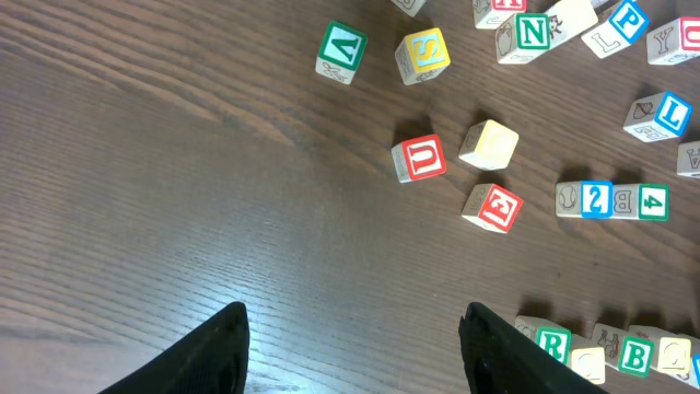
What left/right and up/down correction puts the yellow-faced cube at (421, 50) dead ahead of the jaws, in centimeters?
Adjust 5.3 cm right and 5.4 cm up.

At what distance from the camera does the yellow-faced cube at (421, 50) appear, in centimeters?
Close to 26.8 cm.

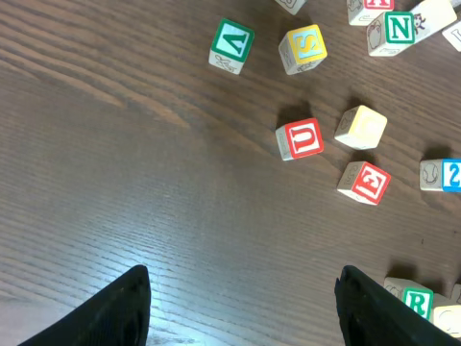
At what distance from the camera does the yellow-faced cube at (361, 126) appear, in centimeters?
Close to 27.5 cm.

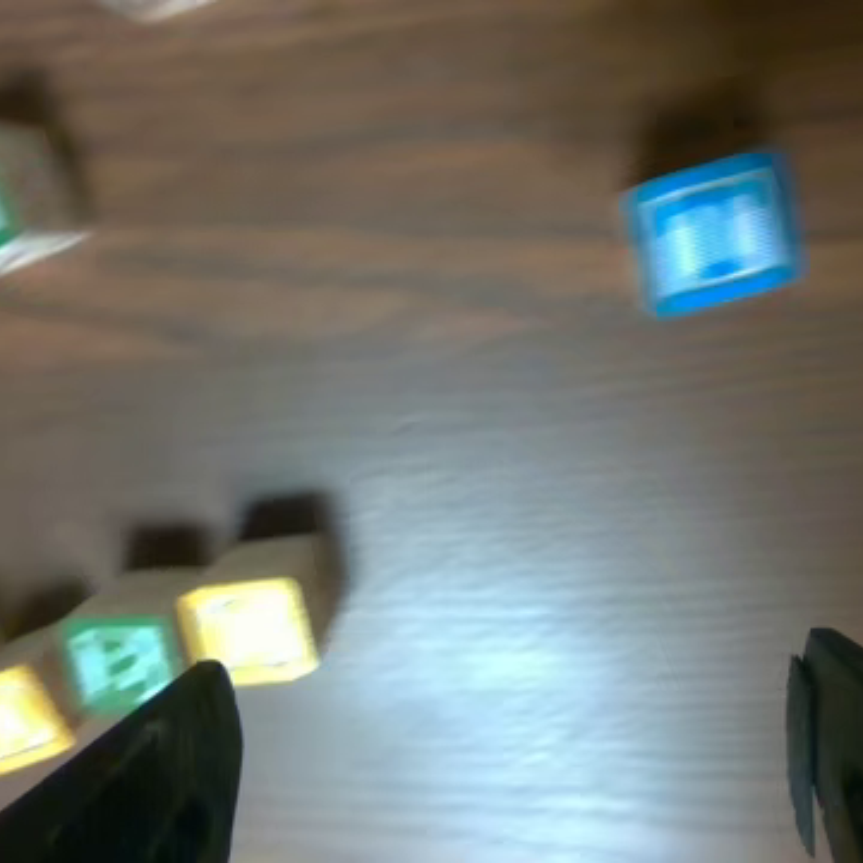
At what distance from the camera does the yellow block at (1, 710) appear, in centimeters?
Close to 22.7 cm.

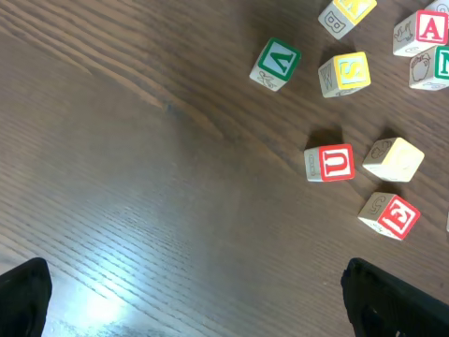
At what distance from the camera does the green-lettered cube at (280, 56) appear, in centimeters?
Close to 26.0 cm.

